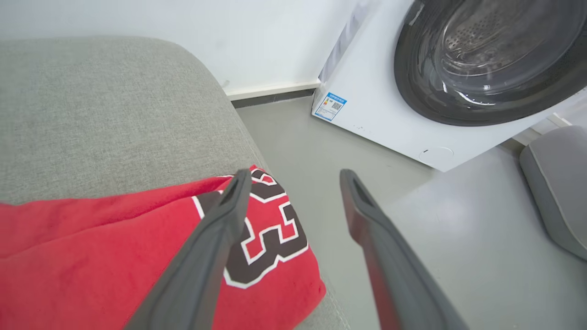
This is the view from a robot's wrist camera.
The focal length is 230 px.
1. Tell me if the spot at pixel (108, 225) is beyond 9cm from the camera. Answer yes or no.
yes
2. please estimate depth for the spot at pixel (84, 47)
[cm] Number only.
25.7
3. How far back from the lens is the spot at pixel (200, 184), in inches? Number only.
8.4
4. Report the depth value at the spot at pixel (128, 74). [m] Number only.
0.253
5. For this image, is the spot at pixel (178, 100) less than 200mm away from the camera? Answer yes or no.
no
